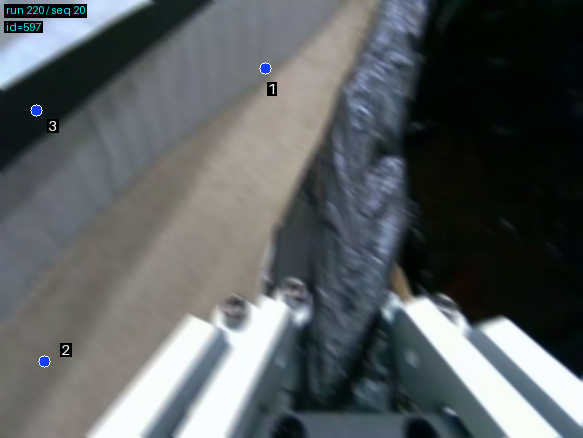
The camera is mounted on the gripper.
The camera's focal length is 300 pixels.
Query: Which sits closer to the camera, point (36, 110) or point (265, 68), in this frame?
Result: point (36, 110)
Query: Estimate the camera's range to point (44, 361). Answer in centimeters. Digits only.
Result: 37.5
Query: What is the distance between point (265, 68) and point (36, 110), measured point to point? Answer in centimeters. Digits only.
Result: 49.2
